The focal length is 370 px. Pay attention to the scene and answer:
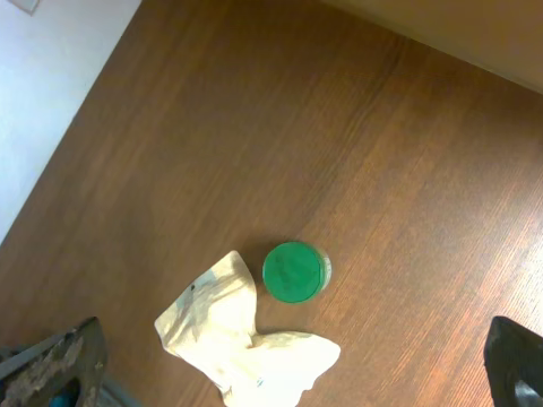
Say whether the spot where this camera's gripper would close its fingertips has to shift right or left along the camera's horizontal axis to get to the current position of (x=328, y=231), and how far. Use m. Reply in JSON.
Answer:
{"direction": "right", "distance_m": 0.068}

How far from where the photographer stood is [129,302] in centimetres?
54.2

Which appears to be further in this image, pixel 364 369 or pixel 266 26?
pixel 266 26

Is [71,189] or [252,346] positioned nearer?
[252,346]

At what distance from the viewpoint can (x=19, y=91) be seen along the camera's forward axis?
524 millimetres

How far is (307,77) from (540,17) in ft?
0.897

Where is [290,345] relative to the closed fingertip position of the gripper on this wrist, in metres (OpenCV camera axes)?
(0.016, 0.133, 0.338)

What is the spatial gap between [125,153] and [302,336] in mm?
376

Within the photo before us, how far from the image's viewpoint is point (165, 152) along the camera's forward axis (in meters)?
0.556

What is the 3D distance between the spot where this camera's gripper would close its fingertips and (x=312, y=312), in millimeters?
388

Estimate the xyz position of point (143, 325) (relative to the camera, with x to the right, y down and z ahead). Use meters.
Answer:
(-0.180, 0.172, 0.531)

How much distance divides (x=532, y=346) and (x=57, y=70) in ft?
2.103

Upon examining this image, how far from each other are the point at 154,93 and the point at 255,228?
0.267m

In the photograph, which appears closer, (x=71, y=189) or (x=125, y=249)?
(x=125, y=249)

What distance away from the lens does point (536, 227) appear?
40.3 centimetres

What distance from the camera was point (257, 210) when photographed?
0.504 m

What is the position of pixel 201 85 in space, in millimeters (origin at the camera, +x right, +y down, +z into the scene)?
(-102, -176, 553)

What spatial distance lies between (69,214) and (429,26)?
1.893 feet

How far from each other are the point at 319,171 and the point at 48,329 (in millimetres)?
472

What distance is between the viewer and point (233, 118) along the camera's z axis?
53.2 centimetres

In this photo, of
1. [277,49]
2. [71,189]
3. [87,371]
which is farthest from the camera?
[71,189]

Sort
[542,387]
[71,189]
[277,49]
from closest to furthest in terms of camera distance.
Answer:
[542,387] < [277,49] < [71,189]

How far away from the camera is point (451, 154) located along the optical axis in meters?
0.440

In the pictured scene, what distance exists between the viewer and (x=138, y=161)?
56.7 centimetres

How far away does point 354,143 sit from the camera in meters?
0.477

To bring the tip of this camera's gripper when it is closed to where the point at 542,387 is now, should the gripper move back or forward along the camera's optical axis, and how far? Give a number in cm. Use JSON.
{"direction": "back", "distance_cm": 2.6}

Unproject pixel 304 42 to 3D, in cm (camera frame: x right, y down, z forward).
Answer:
(4.8, -22.8, 51.5)
